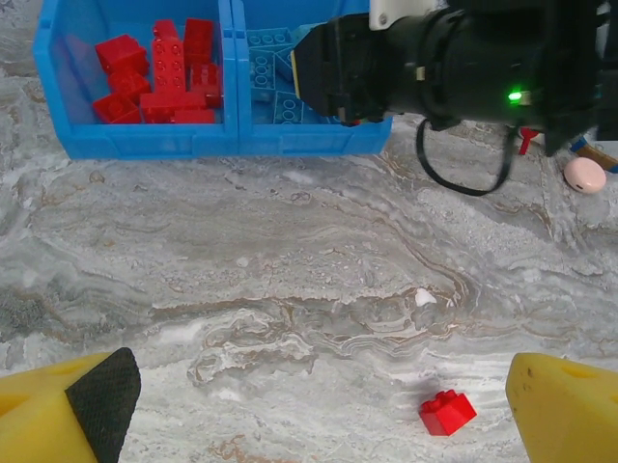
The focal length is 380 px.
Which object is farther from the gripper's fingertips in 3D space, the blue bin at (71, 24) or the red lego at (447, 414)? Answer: the blue bin
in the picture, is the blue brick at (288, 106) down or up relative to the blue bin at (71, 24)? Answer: down
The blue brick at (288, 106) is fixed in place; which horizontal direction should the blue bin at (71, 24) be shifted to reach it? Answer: right
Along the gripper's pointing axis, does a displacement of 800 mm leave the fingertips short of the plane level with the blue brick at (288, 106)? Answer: no
